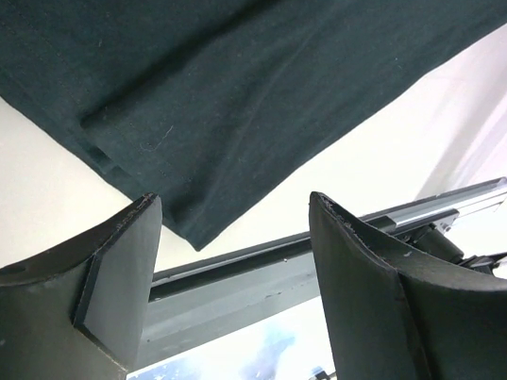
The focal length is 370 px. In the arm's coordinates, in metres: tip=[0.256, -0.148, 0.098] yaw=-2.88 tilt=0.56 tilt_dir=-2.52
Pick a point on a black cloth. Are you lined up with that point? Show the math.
Black cloth: at (194, 59)
Spot straight below the gripper: (165, 115)
Gap right in the picture: about 0.018 m
Gap up in the picture: about 0.028 m
Picture right, in the arm's axes = (cos(yaw), sin(yaw)) = (cos(-2.88), sin(-2.88)) = (-0.966, -0.259)
Picture up, in the arm's axes = (-sin(yaw), cos(yaw)) = (0.259, -0.966)
Move = gap right * picture right + gap up * picture up = 0.018 * (-0.966, -0.259) + 0.028 * (0.259, -0.966) = (-0.010, -0.032) m
New position = tip + move = (0.256, -0.148) + (-0.010, -0.032) = (0.246, -0.180) m
Length of the move = sqrt((-0.010)^2 + (-0.032)^2) = 0.034 m
Lined up (within 0.02 m)? 0.034 >= 0.02, so no
